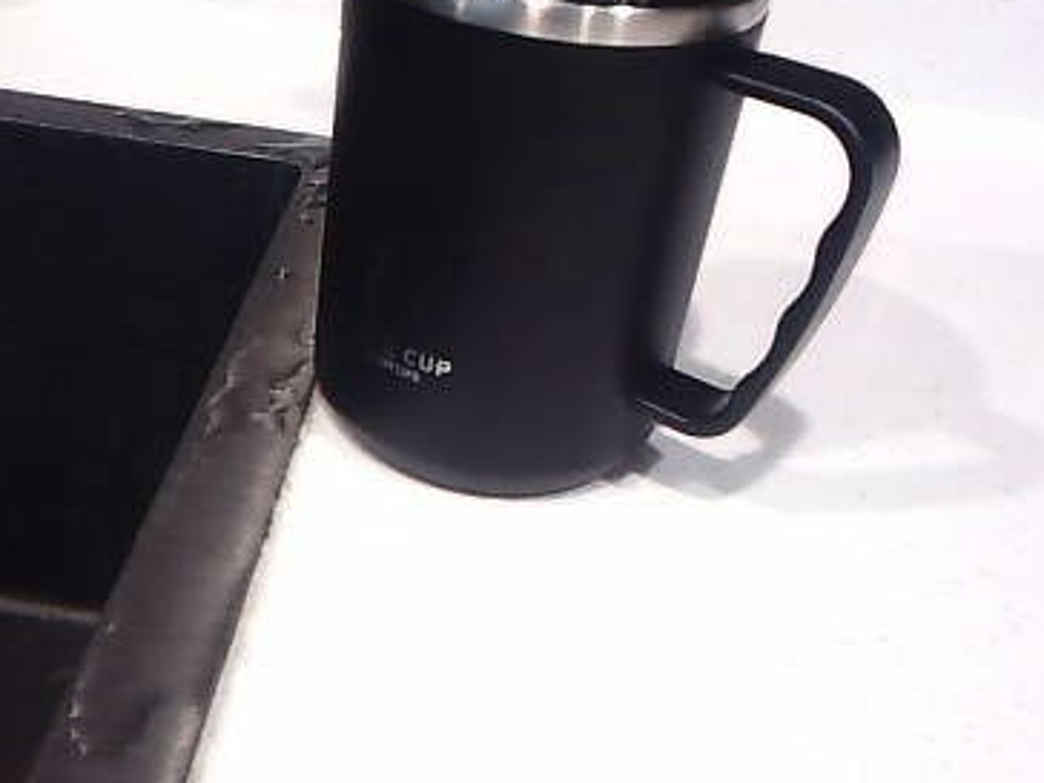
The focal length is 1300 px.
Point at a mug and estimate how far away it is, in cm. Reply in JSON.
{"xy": [552, 184], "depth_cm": 24.3}
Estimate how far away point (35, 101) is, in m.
0.435
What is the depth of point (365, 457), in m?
0.294
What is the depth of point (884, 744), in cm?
23.7
